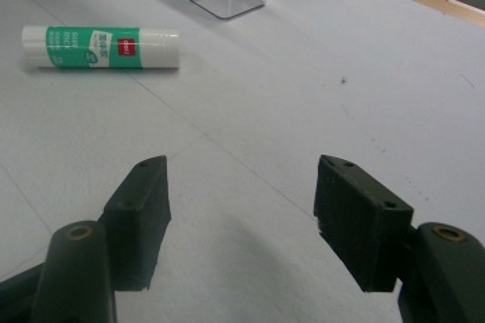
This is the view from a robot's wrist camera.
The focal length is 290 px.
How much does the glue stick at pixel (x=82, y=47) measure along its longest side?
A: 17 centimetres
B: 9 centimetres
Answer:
B
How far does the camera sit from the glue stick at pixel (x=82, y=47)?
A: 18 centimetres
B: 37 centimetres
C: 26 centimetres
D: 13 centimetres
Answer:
A
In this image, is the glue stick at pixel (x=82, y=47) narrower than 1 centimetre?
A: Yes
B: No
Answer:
B
